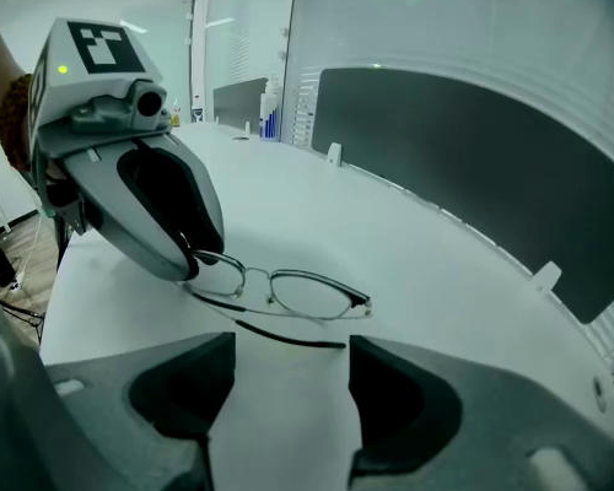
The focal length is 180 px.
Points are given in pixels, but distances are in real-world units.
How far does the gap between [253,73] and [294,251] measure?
915 millimetres

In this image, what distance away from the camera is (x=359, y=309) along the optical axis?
0.16m

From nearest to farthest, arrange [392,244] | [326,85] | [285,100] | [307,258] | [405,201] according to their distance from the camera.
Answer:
1. [307,258]
2. [392,244]
3. [405,201]
4. [326,85]
5. [285,100]

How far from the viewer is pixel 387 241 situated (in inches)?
9.68

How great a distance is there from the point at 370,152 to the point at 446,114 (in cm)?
18.9

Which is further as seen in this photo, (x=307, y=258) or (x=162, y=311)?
(x=307, y=258)

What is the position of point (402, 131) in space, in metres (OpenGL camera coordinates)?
(0.205, 0.238, -0.337)

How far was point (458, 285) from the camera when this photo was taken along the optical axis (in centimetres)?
19.8

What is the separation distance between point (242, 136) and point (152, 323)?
81.0 cm

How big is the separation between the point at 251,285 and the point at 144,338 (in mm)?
101

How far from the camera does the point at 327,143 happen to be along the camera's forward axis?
49.9 cm

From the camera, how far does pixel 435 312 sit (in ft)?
0.54

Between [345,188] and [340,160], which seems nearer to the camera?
[345,188]

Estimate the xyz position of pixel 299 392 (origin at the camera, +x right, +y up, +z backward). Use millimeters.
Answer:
(-4, -97, -105)

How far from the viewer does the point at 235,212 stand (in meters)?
0.25

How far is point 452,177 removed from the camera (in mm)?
297

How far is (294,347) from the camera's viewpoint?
128 mm
